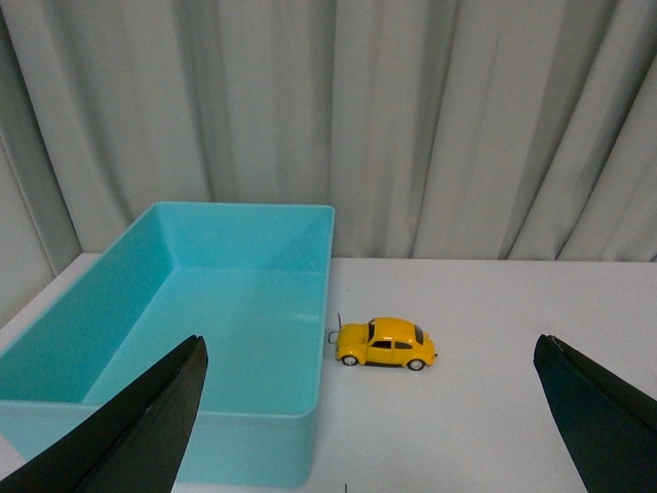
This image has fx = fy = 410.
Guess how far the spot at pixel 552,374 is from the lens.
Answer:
9.4 centimeters
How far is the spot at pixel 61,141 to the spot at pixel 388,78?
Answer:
42.5 centimeters
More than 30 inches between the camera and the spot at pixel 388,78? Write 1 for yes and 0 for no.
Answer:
0
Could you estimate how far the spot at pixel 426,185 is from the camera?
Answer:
55.2 centimeters
